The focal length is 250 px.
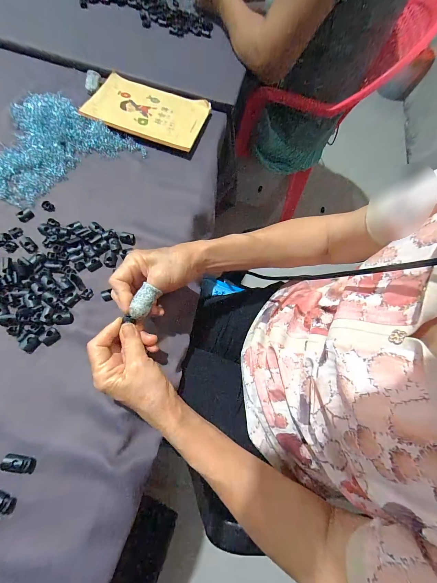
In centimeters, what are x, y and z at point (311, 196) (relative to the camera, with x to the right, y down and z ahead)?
(49.3, -50.4, 132.2)

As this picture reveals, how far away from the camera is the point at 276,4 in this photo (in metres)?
0.475

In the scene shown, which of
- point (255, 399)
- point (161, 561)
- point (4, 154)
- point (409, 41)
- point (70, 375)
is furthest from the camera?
point (409, 41)

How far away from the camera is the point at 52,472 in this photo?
0.260 metres

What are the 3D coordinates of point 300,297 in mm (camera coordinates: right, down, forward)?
(126, 10, 385)

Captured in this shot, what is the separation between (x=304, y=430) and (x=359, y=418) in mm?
107

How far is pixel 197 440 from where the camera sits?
24.8cm

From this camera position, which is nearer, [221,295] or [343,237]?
[343,237]

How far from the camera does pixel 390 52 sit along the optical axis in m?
0.687

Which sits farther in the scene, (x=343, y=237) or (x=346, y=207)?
(x=346, y=207)

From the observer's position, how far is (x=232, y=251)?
1.094 feet

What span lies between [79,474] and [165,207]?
37.7 centimetres

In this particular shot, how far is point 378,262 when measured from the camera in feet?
0.794

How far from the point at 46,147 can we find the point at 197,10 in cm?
56.9

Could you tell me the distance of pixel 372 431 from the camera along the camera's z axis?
0.616 feet

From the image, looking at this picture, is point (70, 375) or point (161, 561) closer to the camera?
point (70, 375)

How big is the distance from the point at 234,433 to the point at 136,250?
277mm

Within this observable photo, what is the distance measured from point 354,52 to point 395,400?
80.2 centimetres

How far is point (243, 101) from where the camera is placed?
609 millimetres

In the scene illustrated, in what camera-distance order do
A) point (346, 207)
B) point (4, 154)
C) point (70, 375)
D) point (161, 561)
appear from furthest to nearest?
1. point (346, 207)
2. point (161, 561)
3. point (4, 154)
4. point (70, 375)

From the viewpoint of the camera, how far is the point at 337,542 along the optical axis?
0.235 m

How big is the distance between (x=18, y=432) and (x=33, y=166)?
0.385 metres

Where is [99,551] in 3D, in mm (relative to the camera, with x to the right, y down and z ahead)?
(-121, 264, 253)
